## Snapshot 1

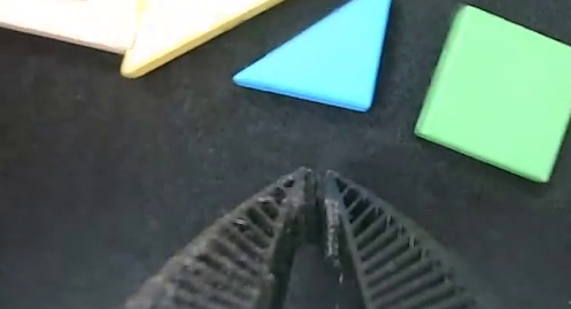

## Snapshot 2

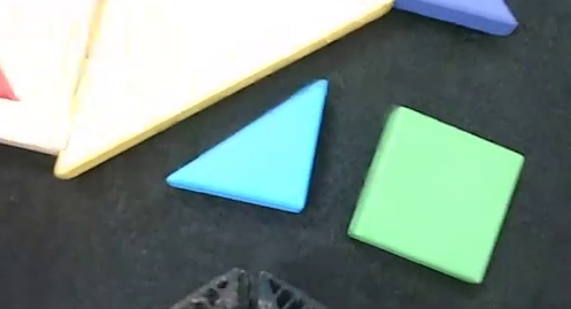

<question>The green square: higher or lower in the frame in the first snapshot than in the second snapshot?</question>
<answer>Higher</answer>
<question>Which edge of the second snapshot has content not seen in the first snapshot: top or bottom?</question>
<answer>Top</answer>
